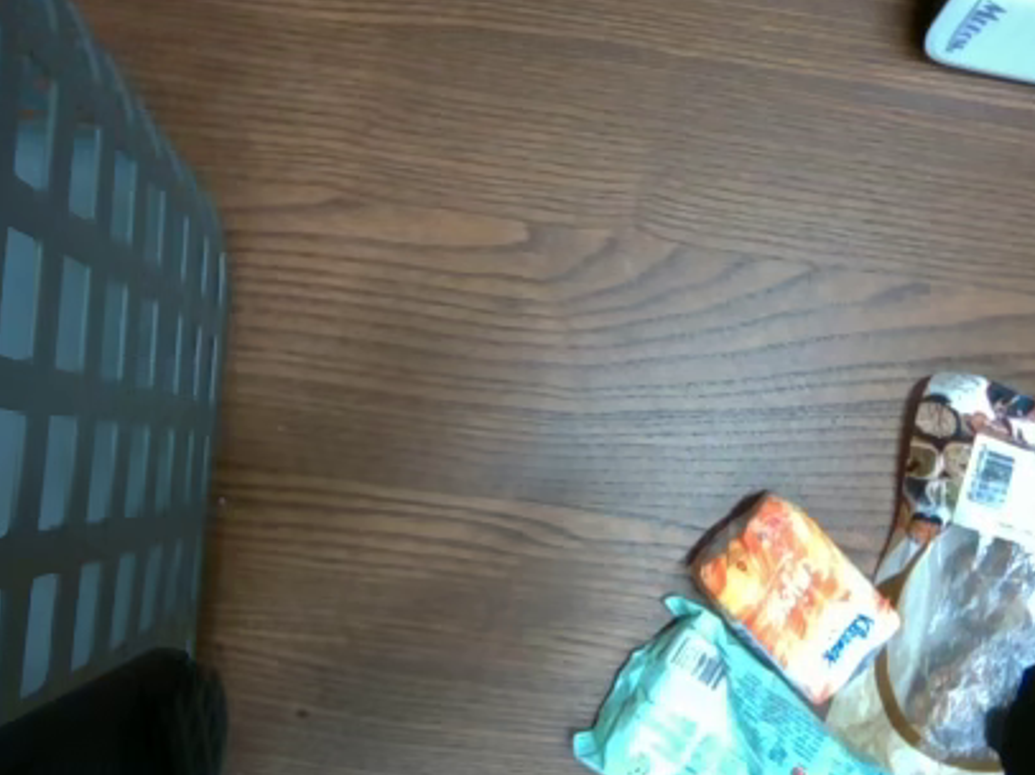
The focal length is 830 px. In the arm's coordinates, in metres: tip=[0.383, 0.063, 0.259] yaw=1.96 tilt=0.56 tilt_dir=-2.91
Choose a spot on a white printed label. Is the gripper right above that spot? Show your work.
White printed label: pixel (1026, 493)
Going straight down, the gripper lands at: (544, 543)
Offset right in the picture ≈ 0.198 m
Offset up in the picture ≈ 0.024 m
Picture right, in the arm's axes = (cos(yaw), sin(yaw)) = (cos(1.96), sin(1.96)) = (-0.379, 0.925)
Picture up, in the arm's axes = (-sin(yaw), cos(yaw)) = (-0.925, -0.379)
Move = offset right × picture right + offset up × picture up = 0.198 × (-0.379, 0.925) + 0.024 × (-0.925, -0.379) = (-0.097, 0.174) m
Target = tip + move = (0.383, 0.063) + (-0.097, 0.174) = (0.286, 0.237) m
Distance to move = √((-0.097)² + 0.174²) = 0.199 m
Lined up (within 0.02 m)? 0.199 ≥ 0.02, so no
